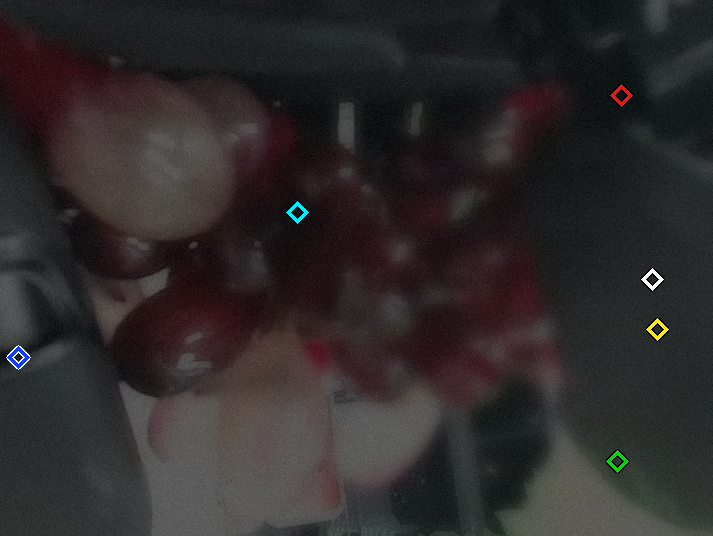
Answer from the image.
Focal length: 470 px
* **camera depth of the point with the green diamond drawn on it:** 0.090 metres
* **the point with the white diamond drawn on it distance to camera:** 0.066 metres
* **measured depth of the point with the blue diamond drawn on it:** 0.068 metres
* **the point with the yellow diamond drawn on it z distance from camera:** 0.070 metres
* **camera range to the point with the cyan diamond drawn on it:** 0.088 metres
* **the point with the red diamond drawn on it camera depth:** 0.060 metres
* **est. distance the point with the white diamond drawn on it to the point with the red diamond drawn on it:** 0.025 metres
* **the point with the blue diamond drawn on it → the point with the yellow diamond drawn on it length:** 0.092 metres
